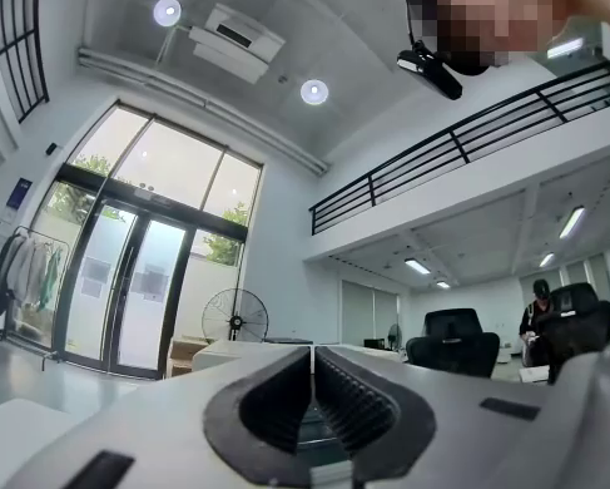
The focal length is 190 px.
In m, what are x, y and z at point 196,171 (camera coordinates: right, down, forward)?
(-2.080, -1.411, 3.200)

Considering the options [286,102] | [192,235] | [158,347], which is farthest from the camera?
[286,102]

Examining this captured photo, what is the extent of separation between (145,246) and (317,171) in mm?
3985

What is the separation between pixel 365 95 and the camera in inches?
144.59

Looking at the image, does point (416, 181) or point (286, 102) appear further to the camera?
point (286, 102)

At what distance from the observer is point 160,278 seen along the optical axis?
2390mm

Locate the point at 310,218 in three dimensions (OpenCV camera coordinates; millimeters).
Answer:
(115, -598, 4327)

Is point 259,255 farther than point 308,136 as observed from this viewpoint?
No

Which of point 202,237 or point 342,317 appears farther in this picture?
point 342,317

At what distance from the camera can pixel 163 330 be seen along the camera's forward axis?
2180 mm

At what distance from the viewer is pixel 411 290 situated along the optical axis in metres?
6.295

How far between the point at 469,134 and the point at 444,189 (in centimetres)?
107.3

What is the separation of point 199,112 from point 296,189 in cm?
271.1

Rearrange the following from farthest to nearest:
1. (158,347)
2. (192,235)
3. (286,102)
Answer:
1. (286,102)
2. (192,235)
3. (158,347)

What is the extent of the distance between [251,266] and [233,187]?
170.4cm

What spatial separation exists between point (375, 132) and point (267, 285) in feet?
12.487

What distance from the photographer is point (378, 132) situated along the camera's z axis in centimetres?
345.8

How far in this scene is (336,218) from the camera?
12.348 feet

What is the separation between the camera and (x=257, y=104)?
159.26 inches

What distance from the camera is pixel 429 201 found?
6.990 feet

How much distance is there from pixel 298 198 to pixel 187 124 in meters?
2.914

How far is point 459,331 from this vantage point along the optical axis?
2.508ft

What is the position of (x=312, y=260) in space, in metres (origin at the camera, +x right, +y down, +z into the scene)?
(0.151, 0.317, 3.767)
